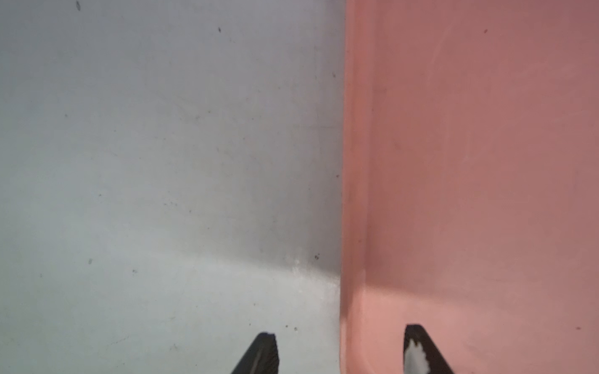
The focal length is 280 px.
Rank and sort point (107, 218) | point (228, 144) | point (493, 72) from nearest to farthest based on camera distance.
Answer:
point (493, 72) < point (228, 144) < point (107, 218)

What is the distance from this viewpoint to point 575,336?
10.7cm

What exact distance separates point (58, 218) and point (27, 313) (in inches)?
2.29

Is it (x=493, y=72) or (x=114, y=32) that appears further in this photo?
(x=114, y=32)

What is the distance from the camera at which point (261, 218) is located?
0.412ft

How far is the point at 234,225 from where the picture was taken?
0.13 m

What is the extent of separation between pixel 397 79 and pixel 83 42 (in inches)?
5.21

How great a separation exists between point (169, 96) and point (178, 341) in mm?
112

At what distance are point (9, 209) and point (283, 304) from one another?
5.59 inches

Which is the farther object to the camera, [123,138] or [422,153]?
[123,138]

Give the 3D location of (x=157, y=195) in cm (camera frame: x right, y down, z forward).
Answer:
(-6.4, 0.3, 13.4)

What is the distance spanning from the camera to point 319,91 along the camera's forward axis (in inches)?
4.23

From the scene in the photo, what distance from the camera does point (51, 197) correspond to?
0.474 feet

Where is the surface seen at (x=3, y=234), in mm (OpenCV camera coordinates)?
(-148, 22, 154)

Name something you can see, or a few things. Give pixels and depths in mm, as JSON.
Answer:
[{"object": "flat pink plastic tray", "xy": [521, 147], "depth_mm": 96}]

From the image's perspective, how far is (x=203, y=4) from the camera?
0.11m

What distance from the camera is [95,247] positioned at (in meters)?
0.15

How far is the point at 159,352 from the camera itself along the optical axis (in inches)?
6.01
